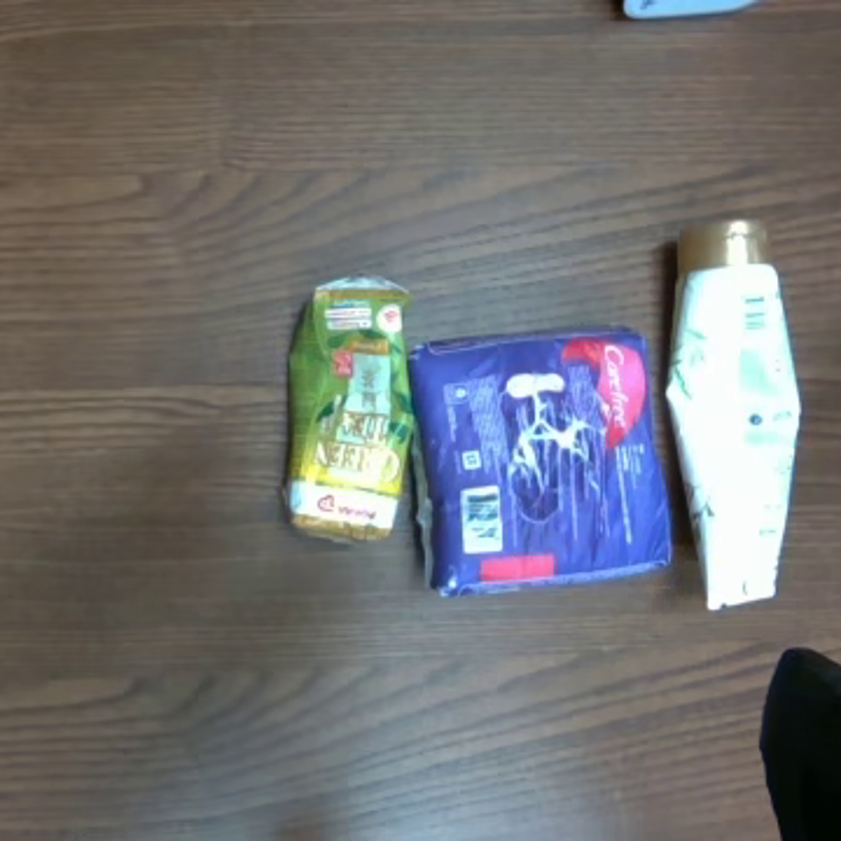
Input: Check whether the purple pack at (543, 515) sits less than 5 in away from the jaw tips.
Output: nope
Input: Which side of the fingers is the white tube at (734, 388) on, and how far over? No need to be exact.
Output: 8 in right
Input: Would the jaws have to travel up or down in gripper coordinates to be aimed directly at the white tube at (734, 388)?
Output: down
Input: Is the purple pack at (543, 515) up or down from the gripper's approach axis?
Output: down
